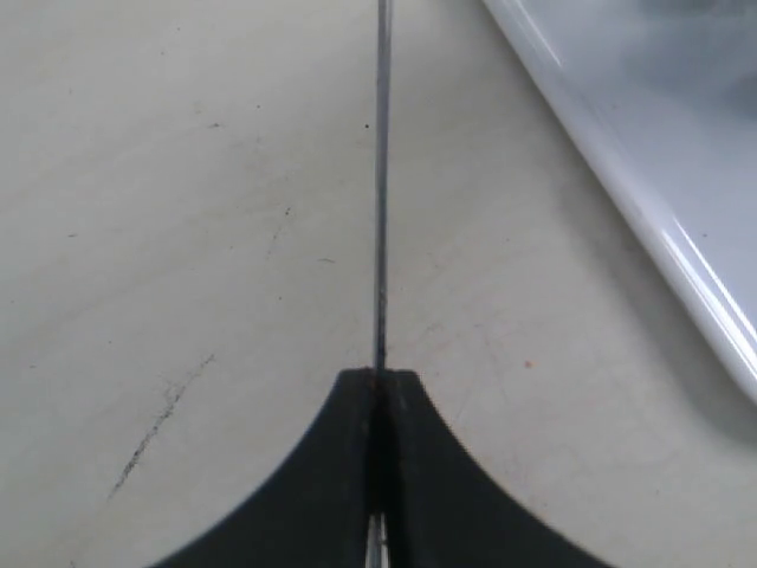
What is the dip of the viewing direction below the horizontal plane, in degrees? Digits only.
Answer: 72
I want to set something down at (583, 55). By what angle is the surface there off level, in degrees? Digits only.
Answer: 0
